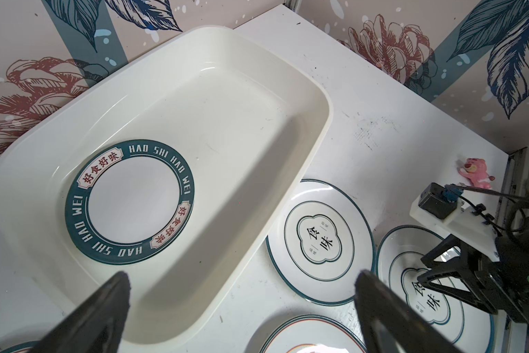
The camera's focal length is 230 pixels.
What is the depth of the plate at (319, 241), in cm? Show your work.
Actual span ≈ 17.5 cm
Opposite edges: (294, 290), (351, 199)
Apparent span = √((351 − 294)² + (290 − 199)²) = 107 px
Distance from the camera = focal length × actual span ÷ apparent span = 230 × 17.5 ÷ 107 = 37.6 cm
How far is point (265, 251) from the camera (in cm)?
36.3
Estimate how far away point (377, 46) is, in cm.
67.4
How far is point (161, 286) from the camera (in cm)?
31.9
